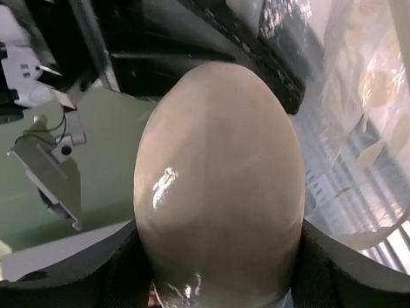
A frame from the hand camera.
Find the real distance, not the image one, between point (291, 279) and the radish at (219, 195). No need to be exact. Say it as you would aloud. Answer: forty-six millimetres
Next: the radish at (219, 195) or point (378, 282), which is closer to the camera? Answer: point (378, 282)
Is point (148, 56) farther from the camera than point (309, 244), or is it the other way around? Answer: point (148, 56)
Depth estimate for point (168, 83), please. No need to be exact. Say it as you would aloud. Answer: one hundred sixty-two millimetres
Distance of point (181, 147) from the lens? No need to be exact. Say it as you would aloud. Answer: ninety-eight millimetres
